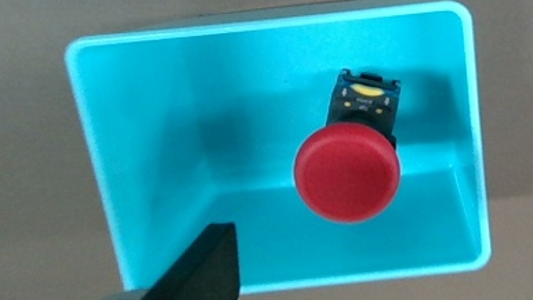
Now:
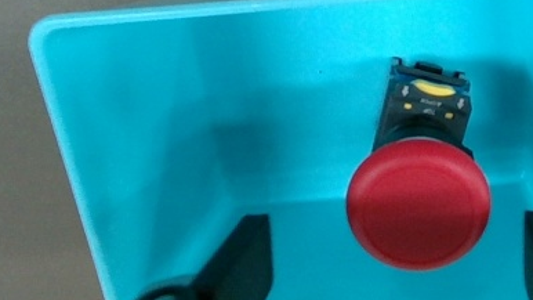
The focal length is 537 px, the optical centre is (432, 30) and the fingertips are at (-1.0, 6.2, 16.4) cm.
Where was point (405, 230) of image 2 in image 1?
[336, 191]
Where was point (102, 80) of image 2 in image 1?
[116, 86]
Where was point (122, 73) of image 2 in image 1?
[130, 81]
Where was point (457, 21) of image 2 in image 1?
[394, 39]
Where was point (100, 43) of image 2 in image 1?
[114, 58]
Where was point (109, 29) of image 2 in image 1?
[122, 47]
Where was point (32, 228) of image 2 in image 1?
[58, 215]
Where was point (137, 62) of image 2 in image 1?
[141, 73]
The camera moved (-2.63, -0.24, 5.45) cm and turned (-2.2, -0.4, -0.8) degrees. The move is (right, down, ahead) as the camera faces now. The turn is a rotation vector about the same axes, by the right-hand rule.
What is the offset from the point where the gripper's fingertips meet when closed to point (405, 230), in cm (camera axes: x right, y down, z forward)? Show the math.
Match in image 1: (336, 191)
Lens distortion: small
Without the rotation = (336, 191) rotated by (2.2, 0.4, 0.8) degrees = (339, 167)
Shift in x = 339 - 405 = -66 px
Pixels from centre = 339 - 432 = -93 px
Depth = (focal length * move right - pixels from centre * move ahead) / shift = (537 * (-2.63) - (-93) * 5.45) / (-66) = (-1412.31 - (-506.85)) / (-66) = -905.46 / (-66) = 13.7 cm
Right of the camera = (x - centre x) * depth / focal length = (405 - 432) * 13.7 / 537 = -0.7 cm
Down from the camera = (y - centre y) * depth / focal length = (230 - 30) * 13.7 / 537 = 5.1 cm
Offset = (right, down, depth) - fingertips = (-0.7, 5.1, 13.7) - (-1.0, 6.2, 16.4) = (0.3, -1.1, -2.7) cm
If I closed now, would that point be between the fingertips? maybe
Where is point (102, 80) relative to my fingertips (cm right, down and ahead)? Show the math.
Match in image 1: (116, 86)
Lens distortion: small
Without the rotation = (116, 86) rotated by (2.2, 0.4, 0.8) degrees = (121, 61)
Shift in x = 121 - 102 = 19 px
Pixels from centre = 121 - 432 = -311 px
Depth = (focal length * move right - pixels from centre * move ahead) / shift = (537 * (-2.63) - (-311) * 5.45) / 19 = (-1412.31 - (-1694.95)) / 19 = 282.64 / 19 = 14.9 cm
Right of the camera = (x - centre x) * depth / focal length = (102 - 432) * 14.9 / 537 = -9.2 cm
Down from the camera = (y - centre y) * depth / focal length = (80 - 30) * 14.9 / 537 = 1.4 cm
Offset = (right, down, depth) - fingertips = (-9.2, 1.4, 14.9) - (-1.0, 6.2, 16.4) = (-8.2, -4.8, -1.5) cm
If I closed now, would that point be between the fingertips? no
